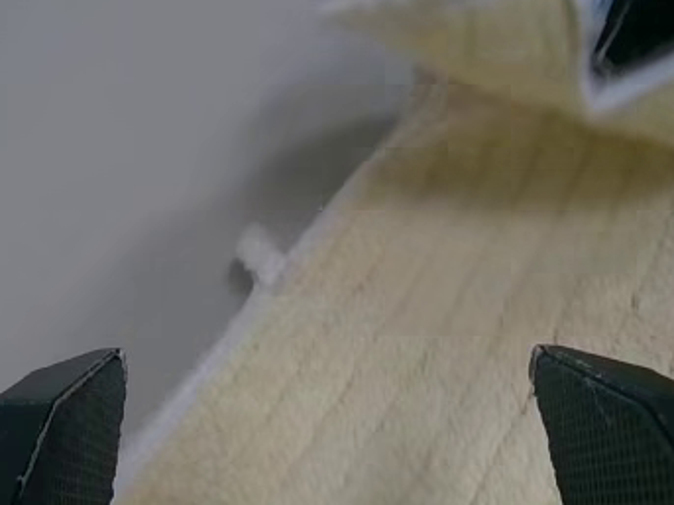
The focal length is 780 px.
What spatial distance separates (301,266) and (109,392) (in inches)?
4.58

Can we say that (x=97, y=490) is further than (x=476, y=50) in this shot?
No

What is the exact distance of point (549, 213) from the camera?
208mm

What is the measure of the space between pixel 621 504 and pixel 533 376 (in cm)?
3.1

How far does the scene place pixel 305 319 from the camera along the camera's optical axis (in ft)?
0.64

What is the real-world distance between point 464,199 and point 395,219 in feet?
0.06

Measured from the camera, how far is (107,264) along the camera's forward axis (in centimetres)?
22.9

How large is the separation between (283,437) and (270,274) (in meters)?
0.06

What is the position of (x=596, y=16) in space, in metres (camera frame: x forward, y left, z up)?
(0.166, -0.052, 0.048)

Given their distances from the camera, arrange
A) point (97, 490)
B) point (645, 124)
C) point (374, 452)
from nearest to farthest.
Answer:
point (97, 490), point (374, 452), point (645, 124)

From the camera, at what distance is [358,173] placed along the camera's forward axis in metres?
0.24

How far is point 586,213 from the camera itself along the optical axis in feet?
0.67

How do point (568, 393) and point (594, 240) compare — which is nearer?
point (568, 393)

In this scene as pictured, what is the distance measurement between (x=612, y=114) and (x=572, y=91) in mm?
30

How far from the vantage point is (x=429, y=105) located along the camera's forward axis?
0.26 metres

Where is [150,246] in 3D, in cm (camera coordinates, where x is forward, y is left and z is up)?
(23.3, 5.7, 0.2)

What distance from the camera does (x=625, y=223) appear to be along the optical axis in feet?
0.66

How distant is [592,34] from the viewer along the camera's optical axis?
0.547 ft

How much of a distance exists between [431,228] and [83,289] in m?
0.10

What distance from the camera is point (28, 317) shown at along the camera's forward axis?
0.22 meters

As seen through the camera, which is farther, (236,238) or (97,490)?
(236,238)

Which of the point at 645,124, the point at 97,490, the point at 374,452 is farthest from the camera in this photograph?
the point at 645,124

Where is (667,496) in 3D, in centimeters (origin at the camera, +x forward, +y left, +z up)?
(7.4, -3.1, -2.3)
